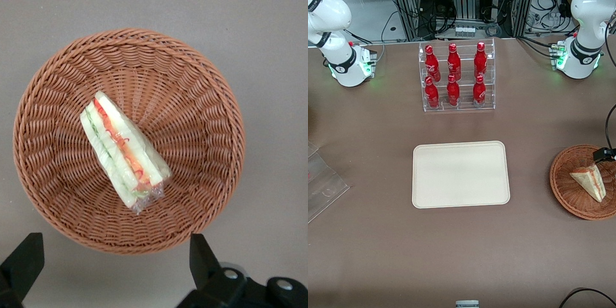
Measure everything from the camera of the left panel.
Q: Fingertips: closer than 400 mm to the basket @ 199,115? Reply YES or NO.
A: YES
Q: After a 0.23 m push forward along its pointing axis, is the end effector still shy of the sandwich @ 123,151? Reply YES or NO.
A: NO
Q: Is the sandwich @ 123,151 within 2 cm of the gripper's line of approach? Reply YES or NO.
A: NO
